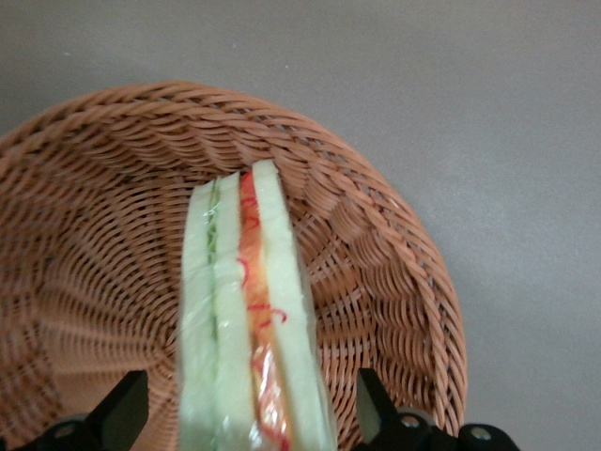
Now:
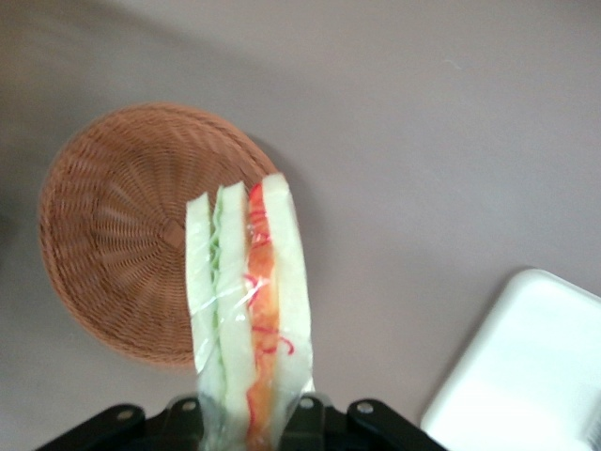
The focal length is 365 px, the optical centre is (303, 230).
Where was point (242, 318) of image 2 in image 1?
moved
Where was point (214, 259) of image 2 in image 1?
moved
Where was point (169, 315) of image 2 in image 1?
out of view
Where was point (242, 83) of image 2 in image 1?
[346, 61]
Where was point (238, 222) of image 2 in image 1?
moved
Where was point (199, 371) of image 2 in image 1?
moved
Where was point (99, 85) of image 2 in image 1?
[72, 48]
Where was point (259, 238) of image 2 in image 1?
moved
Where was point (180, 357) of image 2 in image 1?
out of view
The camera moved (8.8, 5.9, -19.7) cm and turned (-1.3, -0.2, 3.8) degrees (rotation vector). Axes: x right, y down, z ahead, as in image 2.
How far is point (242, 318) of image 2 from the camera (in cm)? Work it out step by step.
In image 1: it moved, so can't triangulate
Depth ≈ 12.0 cm
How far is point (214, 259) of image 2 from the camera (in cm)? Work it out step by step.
In image 1: it moved, so can't triangulate
Depth ≈ 13.1 cm
